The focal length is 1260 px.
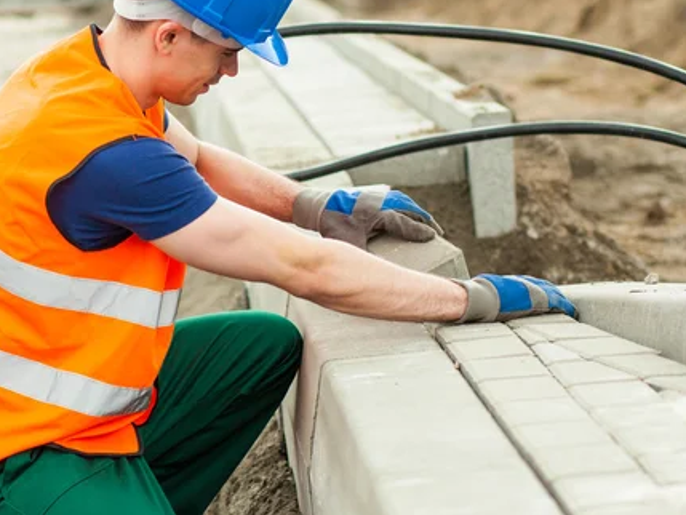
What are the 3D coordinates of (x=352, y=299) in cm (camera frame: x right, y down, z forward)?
(2, 10, 305)

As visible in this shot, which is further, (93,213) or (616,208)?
(616,208)

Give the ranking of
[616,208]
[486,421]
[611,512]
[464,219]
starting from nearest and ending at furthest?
[611,512]
[486,421]
[464,219]
[616,208]

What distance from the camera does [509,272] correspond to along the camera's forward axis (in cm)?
532

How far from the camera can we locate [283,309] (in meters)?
4.04

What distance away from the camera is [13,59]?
14.8 meters

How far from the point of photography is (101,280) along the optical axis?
9.62 feet

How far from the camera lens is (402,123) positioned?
5887 millimetres

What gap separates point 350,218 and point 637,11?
29.1 ft

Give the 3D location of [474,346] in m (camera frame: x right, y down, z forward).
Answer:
(0.33, 0.23, 3.21)

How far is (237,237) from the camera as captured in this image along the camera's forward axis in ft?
9.37

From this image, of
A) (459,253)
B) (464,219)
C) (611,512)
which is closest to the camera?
(611,512)

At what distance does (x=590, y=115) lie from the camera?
921 centimetres

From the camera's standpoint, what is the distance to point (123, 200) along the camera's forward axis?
278 cm

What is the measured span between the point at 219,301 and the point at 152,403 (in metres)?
2.11

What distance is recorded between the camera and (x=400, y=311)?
10.2 ft

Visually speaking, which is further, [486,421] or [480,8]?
[480,8]

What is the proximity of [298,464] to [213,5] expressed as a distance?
4.70ft

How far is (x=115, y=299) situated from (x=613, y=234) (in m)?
4.07

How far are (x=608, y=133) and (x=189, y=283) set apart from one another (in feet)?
7.48

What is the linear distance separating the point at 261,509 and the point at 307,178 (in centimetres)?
127

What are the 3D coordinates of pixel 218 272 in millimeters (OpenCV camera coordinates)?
(-290, 35, 2913)

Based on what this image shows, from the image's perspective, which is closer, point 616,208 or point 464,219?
point 464,219
